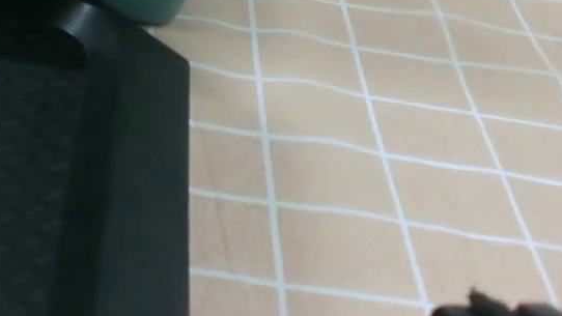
At what distance from the camera does point (x=175, y=269) appear, in cm? Round it.
29 centimetres

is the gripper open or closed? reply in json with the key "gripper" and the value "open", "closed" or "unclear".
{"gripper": "unclear"}

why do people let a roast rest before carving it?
resting helps the meat hold onto its juices when it's cut.

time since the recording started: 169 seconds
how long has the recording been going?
it's been going for 169 seconds.

Tell me if point (x=30, y=58) is beyond 90 centimetres from the camera. (yes/no)
no

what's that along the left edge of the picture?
it's a black object with a raised, straight edge, but i can't tell exactly what it is.

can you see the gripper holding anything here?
no, i can't see anything being held in this view.

What's the range from the camera to the brown table near (x=456, y=99), in cm? Round it.
49 centimetres

